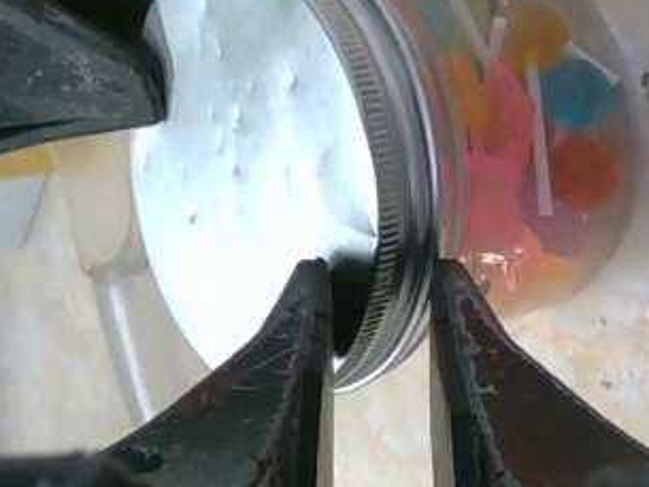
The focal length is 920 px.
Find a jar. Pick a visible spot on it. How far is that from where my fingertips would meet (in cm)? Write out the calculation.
Where the fingertips would meet: pixel (395, 280), depth: about 14.9 cm
Jar: pixel (396, 135), depth: about 13.7 cm
Ahead = object depth - fingertip depth = 13.7 - 14.9 = -1.2 cm
Right of the fingertips: about 0.1 cm
Down from the fingertips: about -2.3 cm
Straight-line distance = sqrt(ahead^2 + right^2 + down^2) = sqrt((-1.2)^2 + 0.1^2 + (-2.3)^2) = 2.6 cm
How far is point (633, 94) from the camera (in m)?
0.180
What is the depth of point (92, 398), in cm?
42.3
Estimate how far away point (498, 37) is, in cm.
15.4
